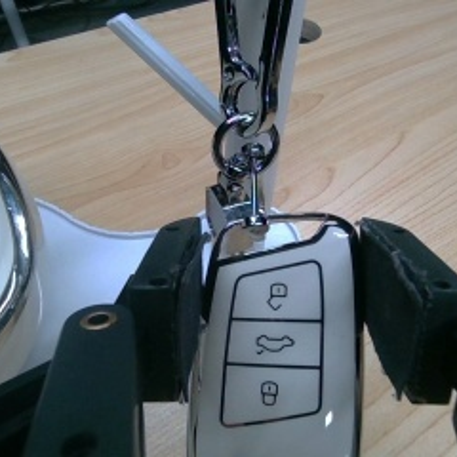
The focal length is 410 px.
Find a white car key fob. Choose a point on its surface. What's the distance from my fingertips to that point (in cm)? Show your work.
Where the fingertips would meet: at (275, 256), depth ≈ 11.4 cm
White car key fob: at (275, 404), depth ≈ 8.3 cm
Ahead = object depth - fingertip depth = 8.3 - 11.4 = -3.1 cm
Right of the fingertips ≈ -0.3 cm
Down from the fingertips ≈ 2.8 cm
Straight-line distance = √(ahead² + right² + down²) = √((-3.1)² + (-0.3)² + 2.8²) = 4.2 cm
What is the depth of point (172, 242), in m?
0.09
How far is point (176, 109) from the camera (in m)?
0.28
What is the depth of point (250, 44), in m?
0.09
